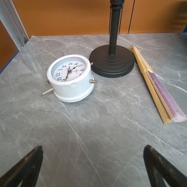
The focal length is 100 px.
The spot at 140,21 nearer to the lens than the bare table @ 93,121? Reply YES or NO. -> NO
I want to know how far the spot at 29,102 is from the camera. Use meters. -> ~0.208 meters
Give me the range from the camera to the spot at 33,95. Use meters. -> ~0.219 meters
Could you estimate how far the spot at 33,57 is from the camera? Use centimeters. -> ~30.2 centimeters
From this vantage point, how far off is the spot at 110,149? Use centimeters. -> ~15.3 centimeters
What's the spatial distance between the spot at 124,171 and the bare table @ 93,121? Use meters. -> ~0.077 meters
